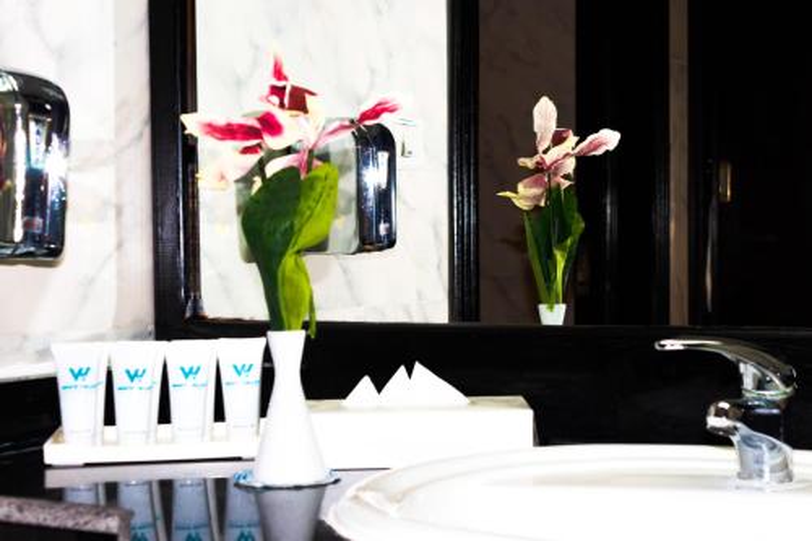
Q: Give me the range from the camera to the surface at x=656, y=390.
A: About 168.0 cm.
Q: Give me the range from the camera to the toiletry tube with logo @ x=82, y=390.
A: About 166.7 cm.
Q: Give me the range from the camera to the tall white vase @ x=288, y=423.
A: About 153.5 cm.
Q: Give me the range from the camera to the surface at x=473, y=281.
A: About 173.9 cm.
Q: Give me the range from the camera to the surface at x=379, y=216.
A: About 179.2 cm.
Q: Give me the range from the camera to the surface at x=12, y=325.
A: About 175.7 cm.
